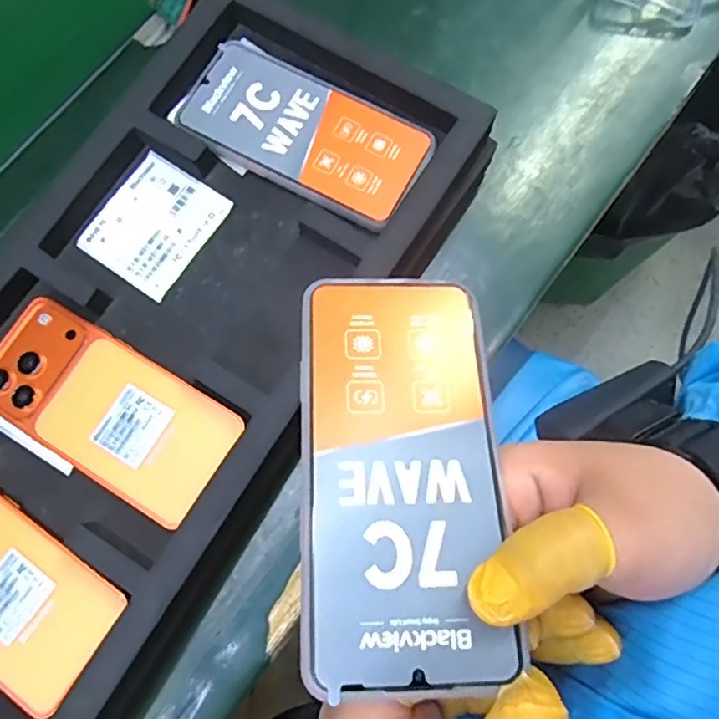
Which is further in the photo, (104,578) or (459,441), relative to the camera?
(104,578)

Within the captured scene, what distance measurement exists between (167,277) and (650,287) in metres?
1.161

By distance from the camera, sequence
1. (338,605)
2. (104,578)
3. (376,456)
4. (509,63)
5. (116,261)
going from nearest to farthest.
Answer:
(338,605) → (376,456) → (104,578) → (116,261) → (509,63)

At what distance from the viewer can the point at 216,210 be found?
0.393 m

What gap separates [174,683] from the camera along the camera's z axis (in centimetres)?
37.2

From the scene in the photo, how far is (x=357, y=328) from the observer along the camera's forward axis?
0.831ft

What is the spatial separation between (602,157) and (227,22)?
29.3 cm

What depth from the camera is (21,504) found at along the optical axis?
34.8 cm

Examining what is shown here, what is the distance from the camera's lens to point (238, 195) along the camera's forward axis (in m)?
0.395

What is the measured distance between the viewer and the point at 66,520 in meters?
0.344

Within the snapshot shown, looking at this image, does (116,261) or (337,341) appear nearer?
(337,341)

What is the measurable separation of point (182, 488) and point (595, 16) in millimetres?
501

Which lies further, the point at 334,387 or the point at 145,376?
the point at 145,376

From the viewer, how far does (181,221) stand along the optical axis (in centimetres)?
39.2

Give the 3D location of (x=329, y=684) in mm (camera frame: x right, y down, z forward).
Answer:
(-10, 108, 193)

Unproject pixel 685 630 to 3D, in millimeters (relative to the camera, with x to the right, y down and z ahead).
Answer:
(125, 104, 223)

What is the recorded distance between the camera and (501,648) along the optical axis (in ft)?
0.662

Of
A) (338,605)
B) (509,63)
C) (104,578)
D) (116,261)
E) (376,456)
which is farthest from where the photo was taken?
(509,63)

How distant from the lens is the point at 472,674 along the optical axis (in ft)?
0.649

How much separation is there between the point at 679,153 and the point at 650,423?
1.622 feet

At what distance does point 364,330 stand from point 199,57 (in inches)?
10.79

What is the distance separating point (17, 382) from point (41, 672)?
0.547 feet

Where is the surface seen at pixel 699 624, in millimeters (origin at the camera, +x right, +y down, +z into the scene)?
(129, 100, 221)
